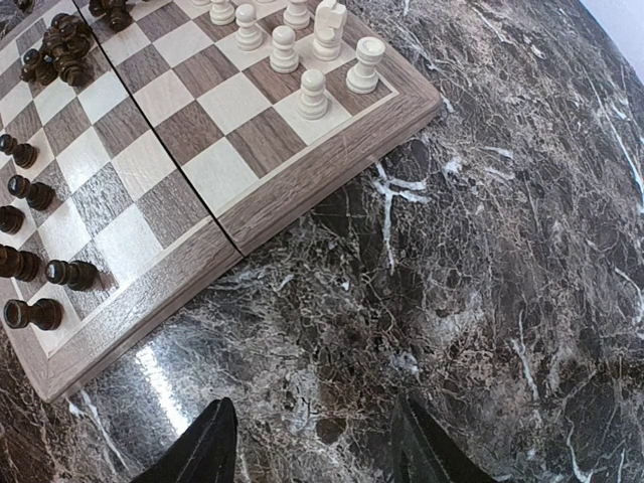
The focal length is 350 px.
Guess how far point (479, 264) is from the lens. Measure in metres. 0.19 metres.
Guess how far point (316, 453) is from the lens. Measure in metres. 0.16 metres.
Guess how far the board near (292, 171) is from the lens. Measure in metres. 0.16 metres.
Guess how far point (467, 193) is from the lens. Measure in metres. 0.20 metres.
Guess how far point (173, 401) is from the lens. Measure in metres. 0.16 metres.
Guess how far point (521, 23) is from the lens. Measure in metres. 0.23 metres.
